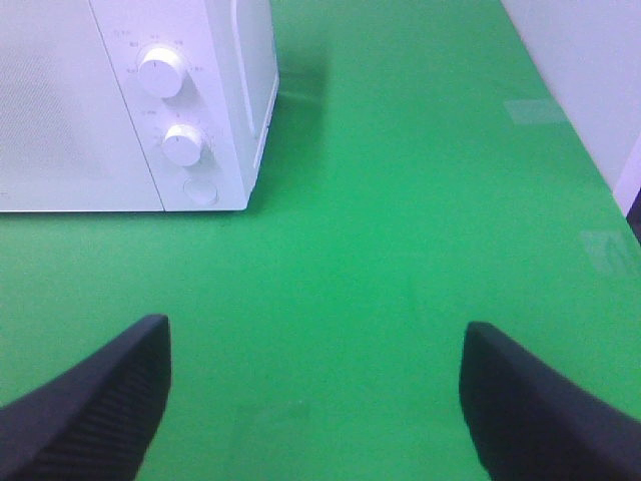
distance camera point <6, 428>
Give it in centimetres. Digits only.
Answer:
7.1
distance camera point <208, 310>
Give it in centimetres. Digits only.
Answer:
46.6
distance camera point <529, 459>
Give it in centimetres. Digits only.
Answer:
9.1
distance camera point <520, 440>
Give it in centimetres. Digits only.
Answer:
9.4
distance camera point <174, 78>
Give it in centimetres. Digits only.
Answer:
41.9
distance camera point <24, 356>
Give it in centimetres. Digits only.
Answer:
44.6
